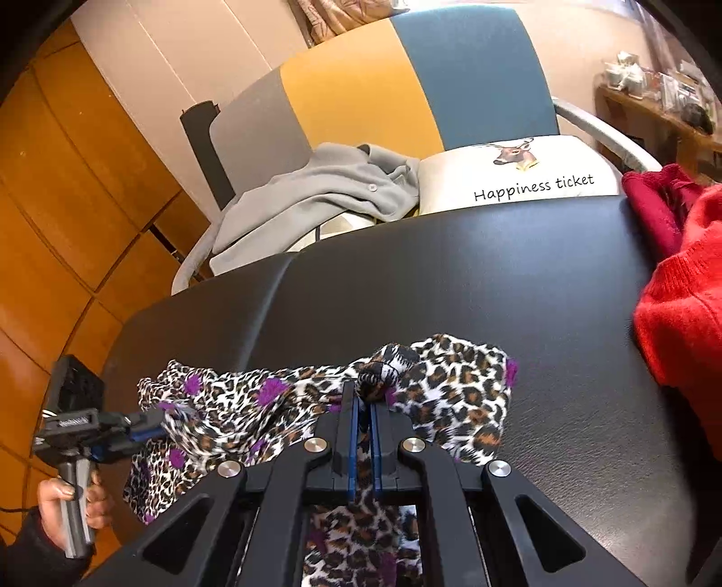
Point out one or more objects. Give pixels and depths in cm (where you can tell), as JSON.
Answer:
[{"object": "white cushion", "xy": [519, 176], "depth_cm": 42.7}, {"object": "chair", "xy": [406, 81], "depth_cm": 53.5}, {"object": "grey garment", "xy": [316, 190], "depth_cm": 62.6}, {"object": "red knit garment", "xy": [682, 294]}, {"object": "black padded table", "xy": [451, 280], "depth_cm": 25.5}]

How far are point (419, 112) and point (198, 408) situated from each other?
2.625 ft

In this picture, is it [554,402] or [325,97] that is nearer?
[554,402]

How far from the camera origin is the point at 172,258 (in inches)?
42.89

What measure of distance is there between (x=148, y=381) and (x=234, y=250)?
0.497m

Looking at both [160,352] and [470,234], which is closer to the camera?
[470,234]

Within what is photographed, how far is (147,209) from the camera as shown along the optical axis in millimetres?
972

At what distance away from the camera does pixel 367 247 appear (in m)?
0.342

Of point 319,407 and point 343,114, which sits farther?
point 343,114

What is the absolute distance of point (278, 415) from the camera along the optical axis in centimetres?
18.5

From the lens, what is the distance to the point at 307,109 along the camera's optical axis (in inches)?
25.13

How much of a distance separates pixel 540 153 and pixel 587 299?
0.448 m

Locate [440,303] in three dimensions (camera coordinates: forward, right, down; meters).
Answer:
(0.245, 0.073, -0.013)

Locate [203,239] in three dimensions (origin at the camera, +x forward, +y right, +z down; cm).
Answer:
(79.9, -51.5, -25.7)

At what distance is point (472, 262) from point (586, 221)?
6.06 inches

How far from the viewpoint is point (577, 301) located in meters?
0.182

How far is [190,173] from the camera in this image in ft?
3.609

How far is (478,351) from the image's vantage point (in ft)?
0.578
